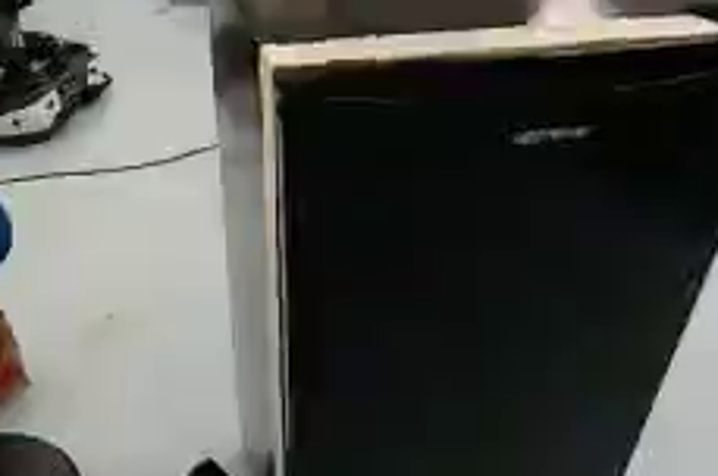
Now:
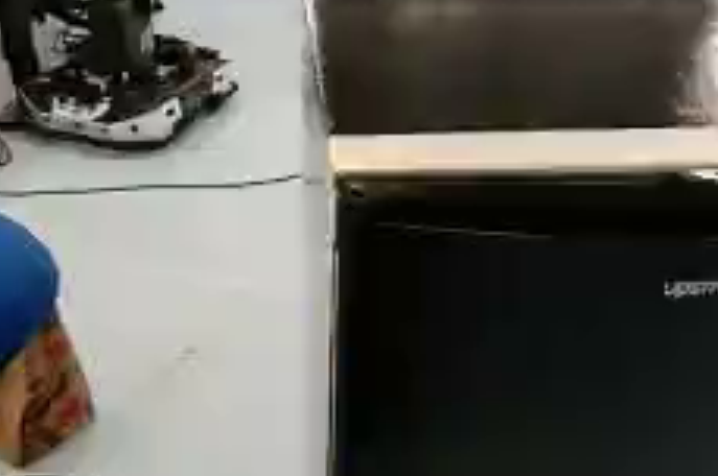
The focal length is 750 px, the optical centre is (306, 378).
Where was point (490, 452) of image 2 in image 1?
[406, 290]
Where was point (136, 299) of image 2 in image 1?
[47, 277]
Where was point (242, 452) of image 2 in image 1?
[175, 395]
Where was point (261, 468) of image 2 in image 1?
[195, 404]
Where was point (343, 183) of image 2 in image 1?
[274, 78]
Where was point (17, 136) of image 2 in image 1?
out of view
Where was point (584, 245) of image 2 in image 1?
[458, 107]
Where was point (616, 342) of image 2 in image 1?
[488, 186]
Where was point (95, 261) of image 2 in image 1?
hidden
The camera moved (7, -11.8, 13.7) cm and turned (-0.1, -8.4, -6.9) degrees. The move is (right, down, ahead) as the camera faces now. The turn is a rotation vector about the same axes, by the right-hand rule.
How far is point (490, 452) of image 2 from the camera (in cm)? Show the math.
Same point in image 1: (406, 290)
Lens distortion: small
Without the rotation = (406, 290) rotated by (0.1, 8.4, 6.9) degrees = (531, 306)
Parallax in y = 306 - 452 = -146 px
Pixels from centre = 306 - 378 = -72 px
Depth = (focal length × move down - pixels from centre × move ahead) / parallax = (750 × (-11.8) - (-72) × 13.7) / (-146) = (-8850 - (-986.4)) / (-146) = -7863.6 / (-146) = 53.9 cm
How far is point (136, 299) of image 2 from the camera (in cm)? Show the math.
Same point in image 1: (47, 277)
Lens distortion: small
Without the rotation = (47, 277) rotated by (0.1, 8.4, 6.9) degrees = (178, 257)
Parallax in x = 178 - 136 = 42 px
Pixels from centre = 178 - 306 = -128 px
Depth = (focal length × move right - pixels from centre × move ahead) / parallax = (750 × 7 - (-128) × 13.7) / 42 = (5250 - (-1753.6)) / 42 = 7003.6 / 42 = 166.8 cm
